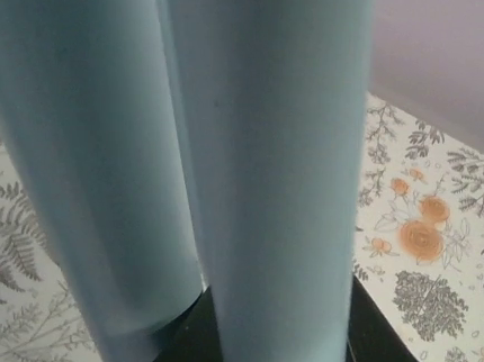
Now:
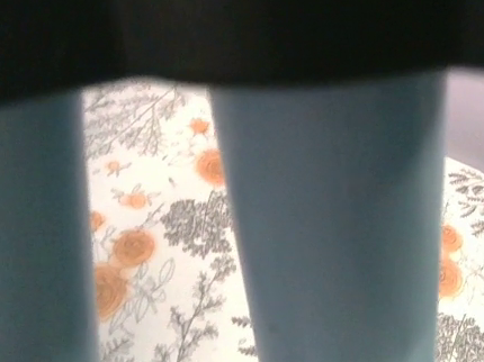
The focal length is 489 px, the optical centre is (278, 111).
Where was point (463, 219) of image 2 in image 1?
[453, 195]
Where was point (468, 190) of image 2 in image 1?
[464, 169]
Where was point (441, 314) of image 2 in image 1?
[418, 273]
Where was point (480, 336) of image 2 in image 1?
[449, 295]
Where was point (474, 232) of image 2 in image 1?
[461, 206]
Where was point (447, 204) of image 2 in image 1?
[441, 179]
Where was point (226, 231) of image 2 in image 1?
hidden
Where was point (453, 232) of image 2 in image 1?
[442, 205]
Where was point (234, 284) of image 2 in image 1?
hidden
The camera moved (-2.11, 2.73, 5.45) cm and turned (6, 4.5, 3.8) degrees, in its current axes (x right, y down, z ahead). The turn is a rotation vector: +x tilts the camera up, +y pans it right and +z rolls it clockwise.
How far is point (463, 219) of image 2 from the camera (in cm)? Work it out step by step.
In image 1: (453, 195)
Lens distortion: small
Without the rotation = (453, 195) rotated by (-6, -4.5, -3.8) degrees = (421, 235)
Shift in x = 421 - 463 = -42 px
Pixels from centre = 421 - 278 = 143 px
Depth = (focal length * move right - pixels from centre * move ahead) / shift = (489 * (-2.11) - 143 * 5.45) / (-42) = (-1031.79 - 779.35) / (-42) = -1811.14 / (-42) = 43.1 cm
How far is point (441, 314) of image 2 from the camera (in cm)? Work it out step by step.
In image 1: (418, 273)
Lens distortion: small
Without the rotation = (418, 273) rotated by (-6, -4.5, -3.8) degrees = (394, 319)
Shift in x = 394 - 441 = -47 px
Pixels from centre = 394 - 278 = 116 px
Depth = (focal length * move right - pixels from centre * move ahead) / shift = (489 * (-2.11) - 116 * 5.45) / (-47) = (-1031.79 - 632.2) / (-47) = -1663.99 / (-47) = 35.4 cm
